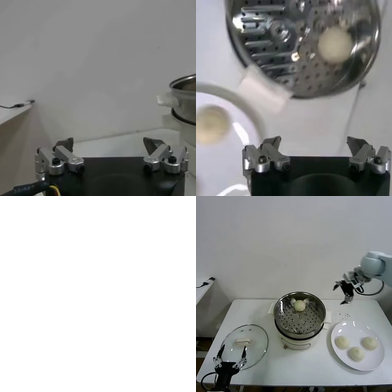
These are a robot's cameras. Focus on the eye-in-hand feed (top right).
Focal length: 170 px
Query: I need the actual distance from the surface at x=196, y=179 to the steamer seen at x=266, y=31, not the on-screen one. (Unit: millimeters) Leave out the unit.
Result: 369
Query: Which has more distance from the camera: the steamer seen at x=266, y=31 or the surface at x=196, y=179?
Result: surface at x=196, y=179
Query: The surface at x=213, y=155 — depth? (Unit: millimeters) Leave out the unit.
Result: 429
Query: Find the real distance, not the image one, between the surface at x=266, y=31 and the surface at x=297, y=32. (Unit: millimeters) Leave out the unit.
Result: 64
